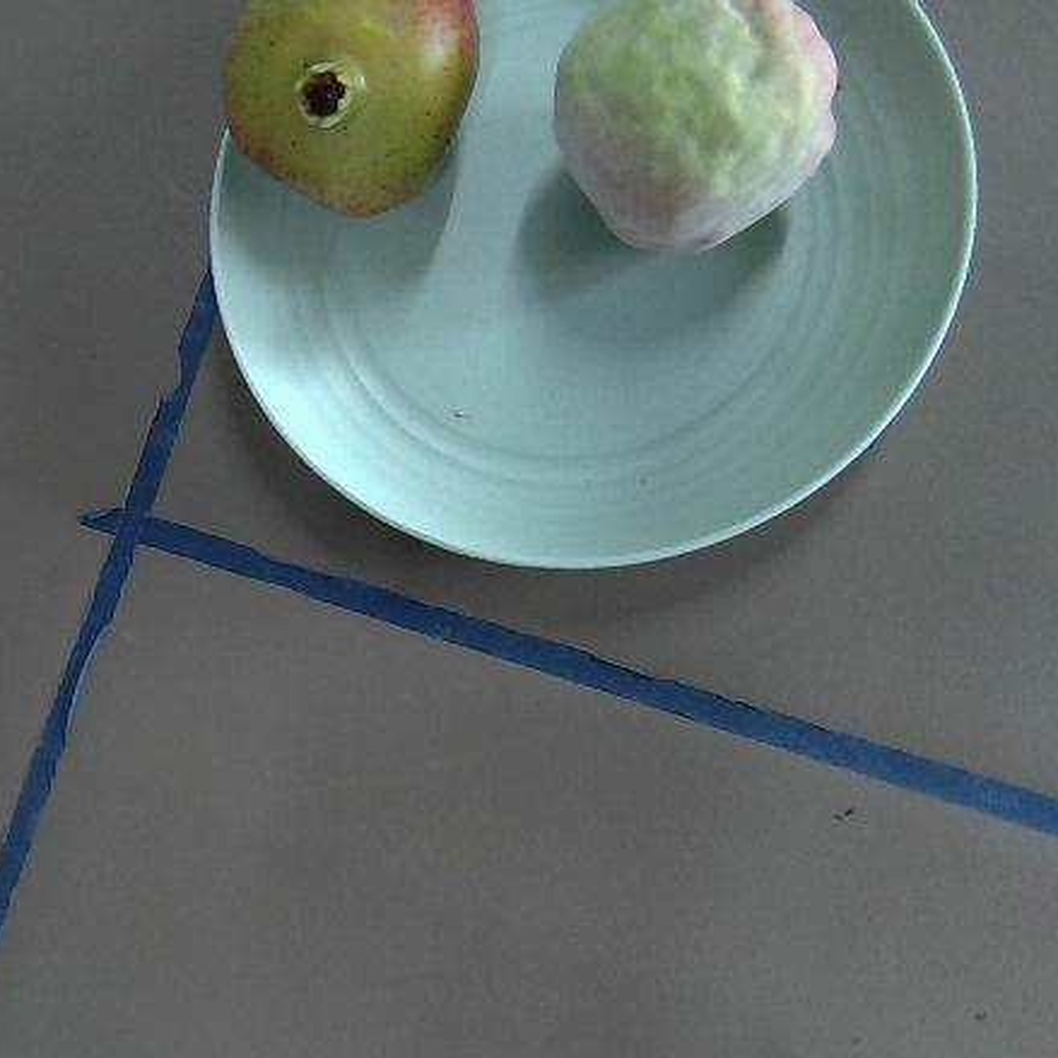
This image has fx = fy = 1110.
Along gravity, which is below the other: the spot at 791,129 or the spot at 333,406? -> spot at 333,406
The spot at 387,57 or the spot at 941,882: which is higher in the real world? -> spot at 387,57
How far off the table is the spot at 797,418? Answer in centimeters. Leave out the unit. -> 1.8
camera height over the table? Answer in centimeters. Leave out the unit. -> 35.5
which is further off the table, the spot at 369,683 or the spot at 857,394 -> spot at 857,394
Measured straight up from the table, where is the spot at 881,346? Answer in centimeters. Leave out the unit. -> 2.3
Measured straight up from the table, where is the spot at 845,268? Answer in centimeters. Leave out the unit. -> 1.5
